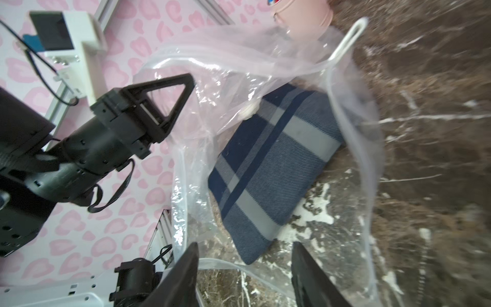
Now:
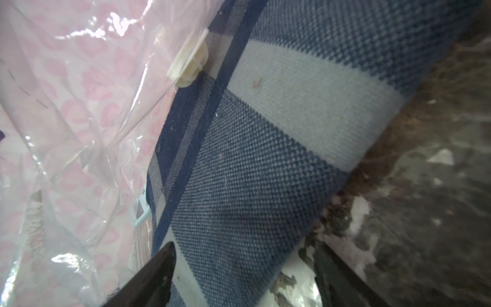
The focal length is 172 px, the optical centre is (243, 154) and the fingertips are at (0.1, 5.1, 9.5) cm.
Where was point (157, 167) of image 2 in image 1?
[226, 163]
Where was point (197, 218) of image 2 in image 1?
[264, 182]
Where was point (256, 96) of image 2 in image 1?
[298, 137]
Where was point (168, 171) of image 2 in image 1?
[240, 164]
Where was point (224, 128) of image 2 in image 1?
[281, 146]
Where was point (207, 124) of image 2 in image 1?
[271, 143]
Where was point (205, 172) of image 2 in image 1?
[270, 162]
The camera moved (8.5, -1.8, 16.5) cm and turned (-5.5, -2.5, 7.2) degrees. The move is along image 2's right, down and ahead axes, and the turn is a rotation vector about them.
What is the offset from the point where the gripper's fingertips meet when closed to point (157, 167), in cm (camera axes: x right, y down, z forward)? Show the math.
In image 1: (226, 163)
Lens distortion: small
Corrected for the turn = (226, 163) rotated by (5.5, 2.5, -7.2) degrees = (234, 148)
Parallax in x = 234 - 157 = 77 px
Pixels from centre = 234 - 243 = -9 px
Depth = (focal length * move right - pixels from centre * move ahead) / parallax = (172 * 8.5 - (-9) * 16.5) / 77 = (1462 - (-148.5)) / 77 = 1610.5 / 77 = 20.9 cm
Right of the camera = (x - centre x) * depth / focal length = (157 - 243) * 20.9 / 172 = -10.4 cm
Down from the camera = (y - centre y) * depth / focal length = (167 - 154) * 20.9 / 172 = 1.6 cm
From the fingertips = (right, down, depth) - fingertips = (-10.4, 1.6, 20.9) - (0.1, 5.1, 9.5) = (-10.5, -3.5, 11.4) cm
Between the fingers? no
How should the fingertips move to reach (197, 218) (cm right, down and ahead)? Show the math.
In image 1: (264, 182)
Lens distortion: small
Corrected for the turn = (264, 182) rotated by (5.5, 2.5, -7.2) degrees = (274, 162)
Parallax in x = 274 - 197 = 77 px
Pixels from centre = 274 - 243 = 31 px
Depth = (focal length * move right - pixels from centre * move ahead) / parallax = (172 * 8.5 - 31 * 16.5) / 77 = (1462 - 511.5) / 77 = 950.5 / 77 = 12.3 cm
Right of the camera ~ -3.3 cm
Down from the camera ~ 4.3 cm
From the fingertips = (right, down, depth) - fingertips = (-3.3, 4.3, 12.3) - (0.1, 5.1, 9.5) = (-3.4, -0.8, 2.8) cm
Between the fingers? no
